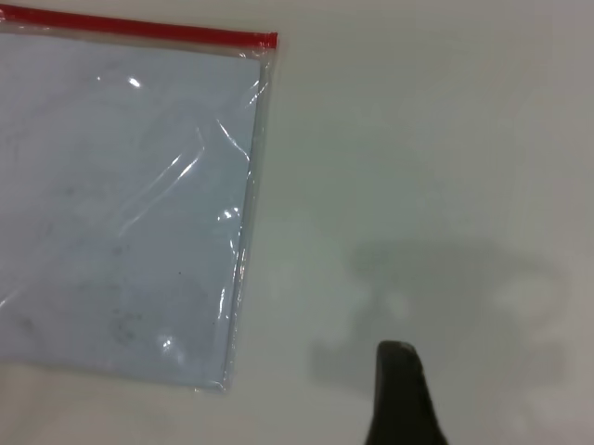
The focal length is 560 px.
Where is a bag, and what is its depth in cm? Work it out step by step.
Pixel: (122, 205)
Edges: (102, 372), (139, 21)
Apparent size = √((139 − 102)² + (372 − 21)²) = 353 px
True size ≈ 23.6 cm
Depth = focal length × true size ÷ apparent size = 560 × 23.6 ÷ 353 = 37.4 cm
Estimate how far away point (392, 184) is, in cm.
37.4
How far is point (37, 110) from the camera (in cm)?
38.5
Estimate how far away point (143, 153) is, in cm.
38.0
